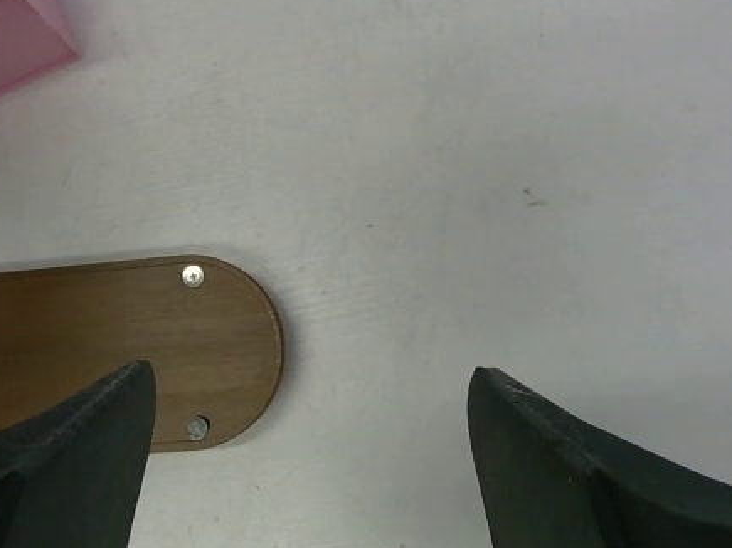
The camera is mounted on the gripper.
From the camera, how far is the spot at pixel <487, 471>?
Options: 10.5 inches | 21.8 inches | 5.1 inches | 45.3 inches
Answer:
5.1 inches
What's the distance from my viewpoint to the spot at pixel <574, 54>?
Options: 91.7 inches | 14.9 inches | 50.1 inches | 27.3 inches
Answer:
14.9 inches
I need the actual distance from the spot at pixel <695, 47> to the spot at pixel <391, 131>, not the on-screen one.
Options: 6.8 inches | 13.1 inches | 3.5 inches
Answer:
6.8 inches
Guess how far the spot at pixel <345, 362> is from the lens.
Options: 7.9 inches | 25.0 inches | 44.5 inches | 14.1 inches
Answer:
14.1 inches
how far between the spot at pixel <574, 54> and the spot at pixel <214, 91>
Options: 4.0 inches | 2.0 inches | 16.2 inches | 8.0 inches
Answer:
8.0 inches
what is distance of the spot at pixel <212, 190> to the camera
Options: 30.1 inches | 14.6 inches
Answer:
14.6 inches
